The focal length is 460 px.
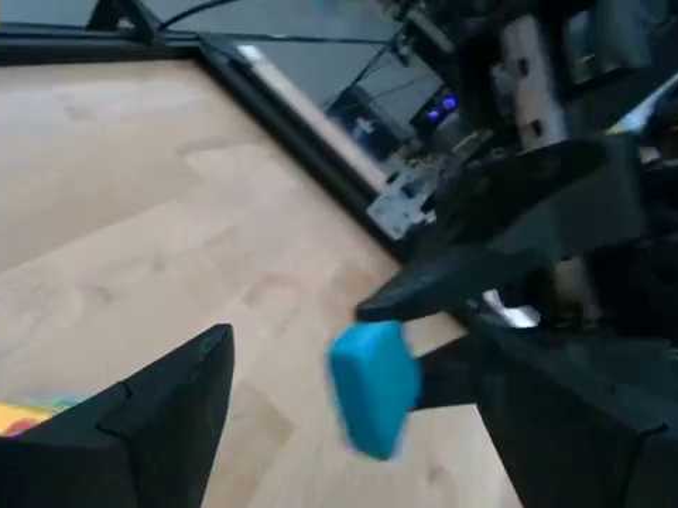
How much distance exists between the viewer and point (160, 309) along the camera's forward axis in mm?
292

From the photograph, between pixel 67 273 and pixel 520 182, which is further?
pixel 67 273

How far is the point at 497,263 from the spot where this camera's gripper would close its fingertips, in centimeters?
4.6

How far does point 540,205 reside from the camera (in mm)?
130

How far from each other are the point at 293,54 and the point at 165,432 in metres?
3.627

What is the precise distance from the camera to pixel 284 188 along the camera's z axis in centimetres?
48.7

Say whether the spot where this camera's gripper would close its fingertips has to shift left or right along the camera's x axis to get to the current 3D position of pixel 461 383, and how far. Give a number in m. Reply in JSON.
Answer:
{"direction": "right", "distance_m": 0.029}

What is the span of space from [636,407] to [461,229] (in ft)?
0.280

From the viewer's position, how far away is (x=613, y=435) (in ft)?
0.211

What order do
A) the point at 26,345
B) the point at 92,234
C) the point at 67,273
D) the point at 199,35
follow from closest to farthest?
1. the point at 26,345
2. the point at 67,273
3. the point at 92,234
4. the point at 199,35

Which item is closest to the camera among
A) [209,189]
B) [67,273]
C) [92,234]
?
[67,273]

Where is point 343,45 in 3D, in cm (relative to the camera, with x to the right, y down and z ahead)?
(3.9, -192.3, 424.2)

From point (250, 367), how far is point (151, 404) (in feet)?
0.839

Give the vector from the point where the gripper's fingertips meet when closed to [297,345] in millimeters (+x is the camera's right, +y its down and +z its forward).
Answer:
(-35, 51, 245)

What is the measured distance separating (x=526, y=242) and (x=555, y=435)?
63 millimetres

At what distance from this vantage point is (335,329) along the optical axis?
395 mm

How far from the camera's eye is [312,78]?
3.310 m

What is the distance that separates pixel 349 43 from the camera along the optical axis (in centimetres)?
428.6

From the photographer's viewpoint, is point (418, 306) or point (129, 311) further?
point (129, 311)

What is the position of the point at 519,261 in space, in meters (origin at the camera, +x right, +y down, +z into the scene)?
(0.048, 0.002, 0.127)

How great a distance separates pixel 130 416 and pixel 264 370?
0.867 feet

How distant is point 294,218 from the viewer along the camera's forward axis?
0.464 meters

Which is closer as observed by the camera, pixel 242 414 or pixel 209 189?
pixel 242 414

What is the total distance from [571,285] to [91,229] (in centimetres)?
28.1

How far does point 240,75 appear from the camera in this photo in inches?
21.92

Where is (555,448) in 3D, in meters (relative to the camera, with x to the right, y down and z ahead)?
(0.035, 0.032, 0.076)

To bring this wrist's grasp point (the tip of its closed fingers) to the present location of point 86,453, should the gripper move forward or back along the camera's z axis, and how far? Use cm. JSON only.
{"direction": "back", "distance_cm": 6.3}
